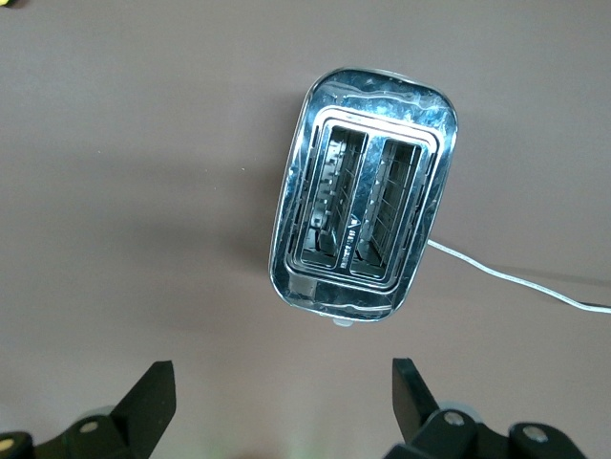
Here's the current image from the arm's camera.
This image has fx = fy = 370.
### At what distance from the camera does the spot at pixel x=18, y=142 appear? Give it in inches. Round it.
Approximately 21 inches.

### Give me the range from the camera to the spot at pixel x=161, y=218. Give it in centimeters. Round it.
I'd say 55 centimeters.

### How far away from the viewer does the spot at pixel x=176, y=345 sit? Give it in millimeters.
That's 600 millimeters.

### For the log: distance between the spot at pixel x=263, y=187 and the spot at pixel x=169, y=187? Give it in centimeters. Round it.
~14 centimeters

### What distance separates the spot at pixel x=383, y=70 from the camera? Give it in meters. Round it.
That's 0.50 meters.

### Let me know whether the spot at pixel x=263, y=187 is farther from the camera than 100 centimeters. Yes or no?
No.

